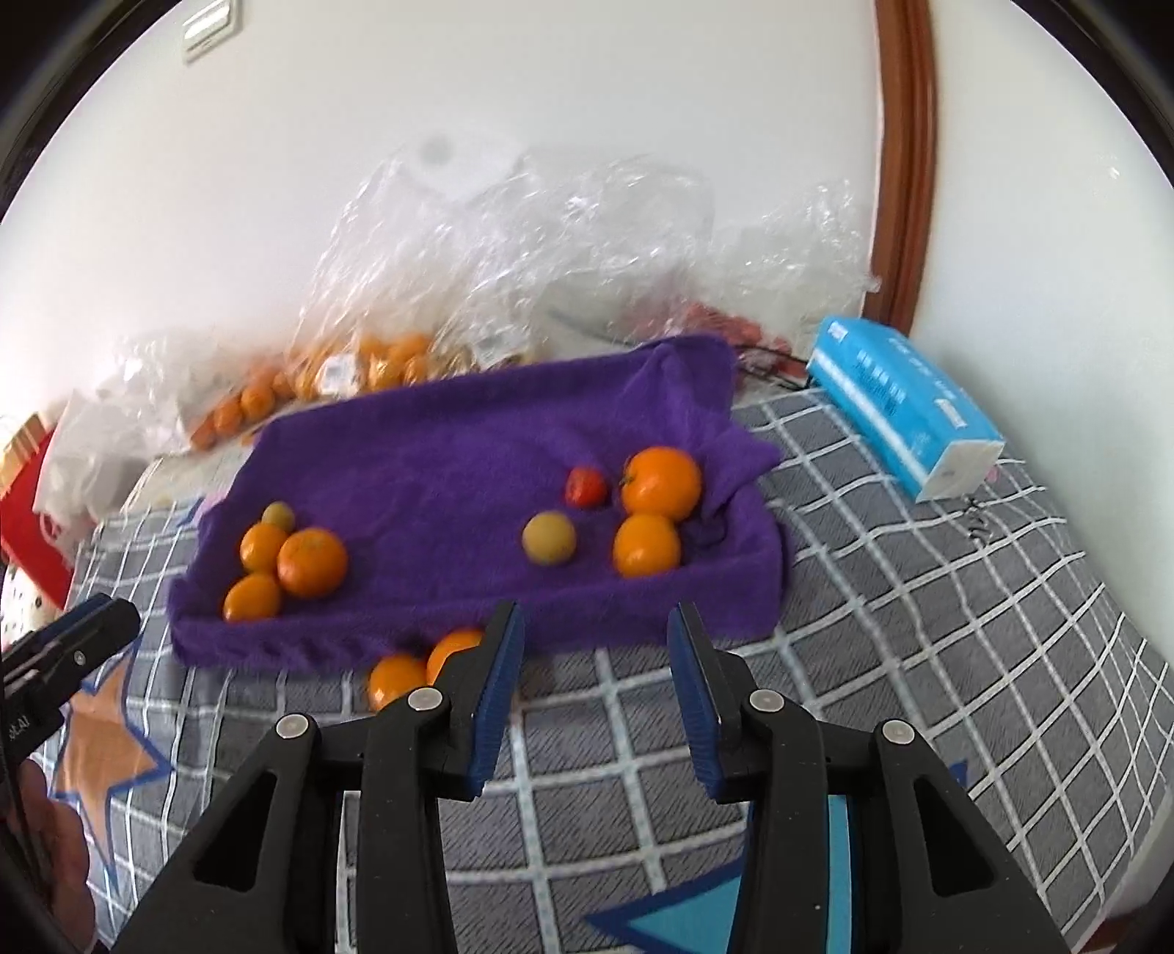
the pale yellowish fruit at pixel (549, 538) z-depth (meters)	0.219
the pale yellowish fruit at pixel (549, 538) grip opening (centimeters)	2.8
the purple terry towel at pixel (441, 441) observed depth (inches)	12.3
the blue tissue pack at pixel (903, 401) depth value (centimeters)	24.0
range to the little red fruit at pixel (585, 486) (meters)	0.247
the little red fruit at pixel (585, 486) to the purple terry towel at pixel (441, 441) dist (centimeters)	13.1
